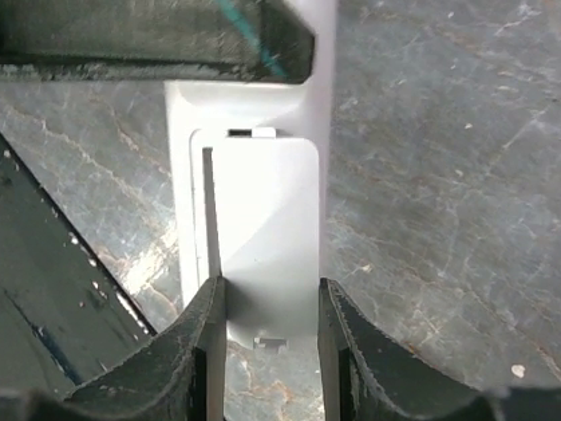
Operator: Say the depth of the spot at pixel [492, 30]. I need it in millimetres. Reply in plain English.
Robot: 288 mm.
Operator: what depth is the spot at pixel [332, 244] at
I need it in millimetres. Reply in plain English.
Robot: Around 302 mm.
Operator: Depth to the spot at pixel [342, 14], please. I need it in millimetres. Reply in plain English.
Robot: Depth: 305 mm.
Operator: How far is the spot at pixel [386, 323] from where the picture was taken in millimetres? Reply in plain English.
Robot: Roughly 295 mm from the viewpoint.
